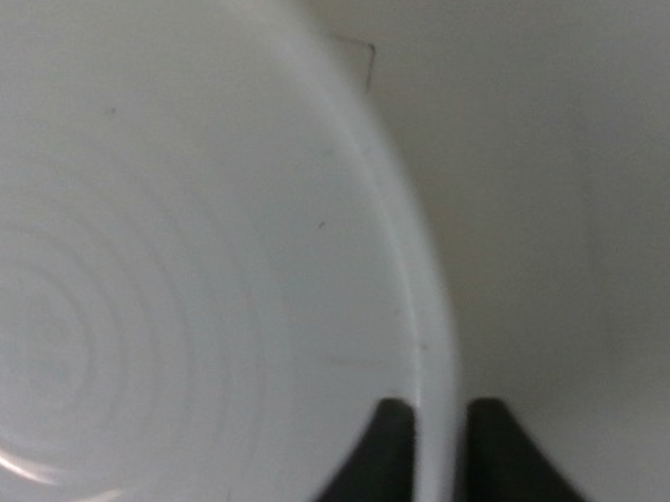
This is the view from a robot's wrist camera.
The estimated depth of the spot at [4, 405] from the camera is 0.177 m.
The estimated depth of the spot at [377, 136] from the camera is 0.126 m.
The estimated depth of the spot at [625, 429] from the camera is 0.119 m.
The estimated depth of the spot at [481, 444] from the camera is 0.099 m.
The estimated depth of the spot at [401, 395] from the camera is 0.134 m.
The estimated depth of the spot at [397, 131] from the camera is 0.122 m.
